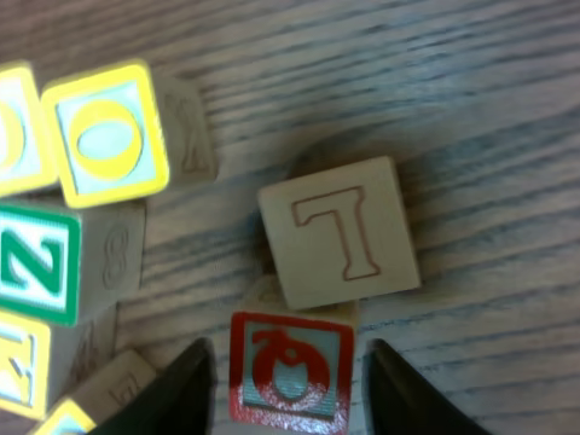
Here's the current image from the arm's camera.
> If the yellow cube at (99, 103) and the block at (332, 210) traded places, would the yellow cube at (99, 103) end up to the left or right of the block at (332, 210)? Return JSON.
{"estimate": "right"}
> With y growing downward, would a filter keeping objects whose y is greater than the y of the block at (332, 210) keep the yellow cube at (99, 103)? Return JSON.
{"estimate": "no"}
> If only the left half of the picture were kept, would the yellow cube at (99, 103) be cropped out? Return JSON.
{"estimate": "no"}
> Is the green-faced cube at (62, 253) closer to the image's left edge than to its right edge? Return JSON.
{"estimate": "yes"}
> To nest the block at (332, 210) onto the green-faced cube at (62, 253), which horizontal direction must the block at (332, 210) move as the camera sees it: right or left? Return JSON.
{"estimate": "left"}
> If this image loads line by line from the top down, which of the yellow cube at (99, 103) or the block at (332, 210) appears on screen first? Return JSON.
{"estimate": "the yellow cube"}
